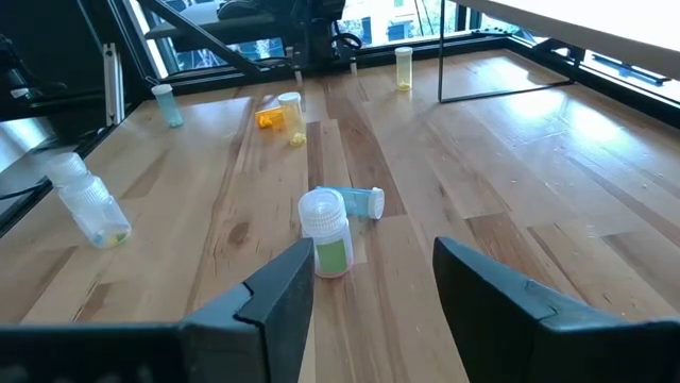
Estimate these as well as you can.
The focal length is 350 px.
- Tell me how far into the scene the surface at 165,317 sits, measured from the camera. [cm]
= 24.4
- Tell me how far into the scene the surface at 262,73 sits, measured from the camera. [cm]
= 66.5
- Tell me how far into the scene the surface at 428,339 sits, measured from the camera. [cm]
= 20.9
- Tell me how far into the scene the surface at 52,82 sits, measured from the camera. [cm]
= 65.5
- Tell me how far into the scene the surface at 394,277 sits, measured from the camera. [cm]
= 25.2
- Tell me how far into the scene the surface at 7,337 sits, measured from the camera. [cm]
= 3.4
